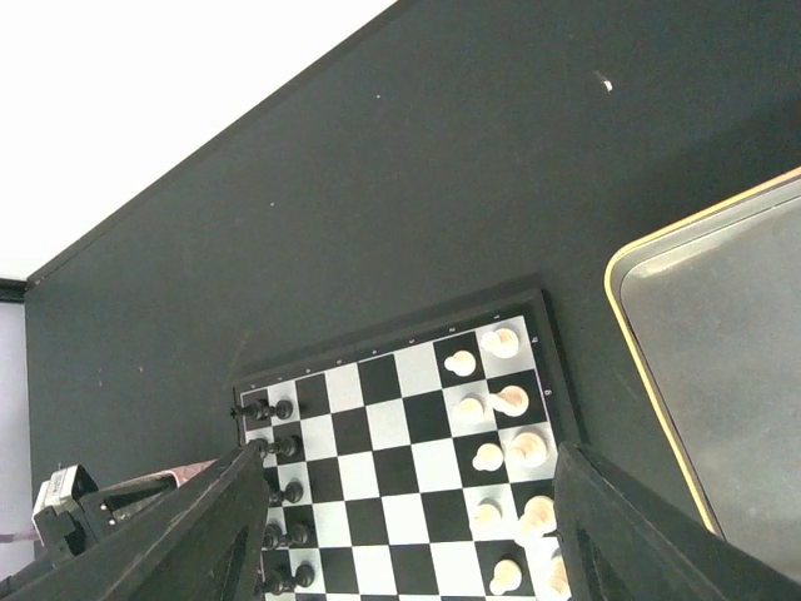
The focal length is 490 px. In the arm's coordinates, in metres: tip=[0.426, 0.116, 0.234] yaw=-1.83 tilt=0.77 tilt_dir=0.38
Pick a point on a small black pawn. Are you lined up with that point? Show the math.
Small black pawn: pixel (298, 535)
Where the gripper would land if lowered straight down: (600, 405)
Offset right in the picture ~ -0.215 m
Offset up in the picture ~ -0.103 m
Picture right, in the arm's axes = (cos(yaw), sin(yaw)) = (cos(-1.83), sin(-1.83)) = (-0.256, -0.967)
Picture up, in the arm's axes = (-sin(yaw), cos(yaw)) = (0.967, -0.256)
Move = offset right * picture right + offset up * picture up = -0.215 * (-0.256, -0.967) + (-0.103) * (0.967, -0.256) = (-0.045, 0.234) m
New position = tip + move = (0.426, 0.116) + (-0.045, 0.234) = (0.381, 0.350) m
Length of the move = sqrt((-0.045)**2 + 0.234**2) = 0.238 m
Lined up (within 0.02 m)? 0.238 >= 0.02, so no
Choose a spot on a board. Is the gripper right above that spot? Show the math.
Board: pixel (393, 487)
Where the gripper would land if lowered straight down: (600, 405)
Offset right in the picture ~ -0.133 m
Offset up in the picture ~ -0.058 m
Picture right, in the arm's axes = (cos(yaw), sin(yaw)) = (cos(-1.83), sin(-1.83)) = (-0.256, -0.967)
Picture up, in the arm's axes = (-sin(yaw), cos(yaw)) = (0.967, -0.256)
Move = offset right * picture right + offset up * picture up = -0.133 * (-0.256, -0.967) + (-0.058) * (0.967, -0.256) = (-0.022, 0.143) m
New position = tip + move = (0.426, 0.116) + (-0.022, 0.143) = (0.404, 0.259) m
Length of the move = sqrt((-0.022)**2 + 0.143**2) = 0.145 m
Lined up (within 0.02 m)? 0.145 >= 0.02, so no
